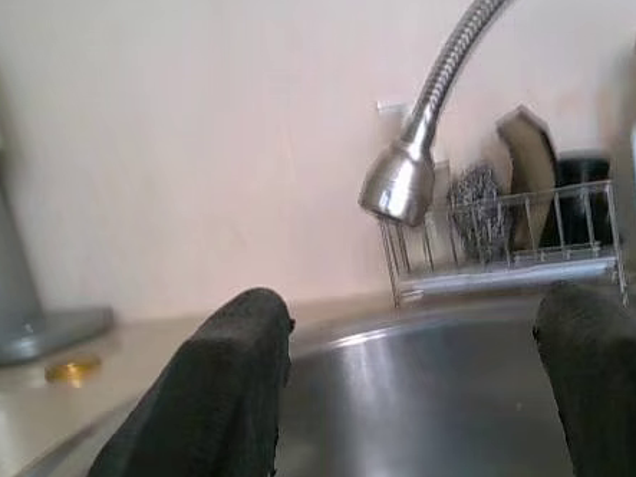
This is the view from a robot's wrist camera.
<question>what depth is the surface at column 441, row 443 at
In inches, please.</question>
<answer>Maybe 18.7 inches.</answer>
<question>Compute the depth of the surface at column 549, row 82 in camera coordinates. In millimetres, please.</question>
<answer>Close to 506 millimetres.</answer>
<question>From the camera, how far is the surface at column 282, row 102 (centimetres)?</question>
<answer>Somewhere near 63.6 centimetres.</answer>
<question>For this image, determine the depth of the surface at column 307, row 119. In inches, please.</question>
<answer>I'd say 24.6 inches.</answer>
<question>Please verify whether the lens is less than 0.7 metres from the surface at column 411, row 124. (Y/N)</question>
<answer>Y</answer>
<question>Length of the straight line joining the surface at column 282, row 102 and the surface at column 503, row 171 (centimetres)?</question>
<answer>About 24.9 centimetres, straight-line.</answer>
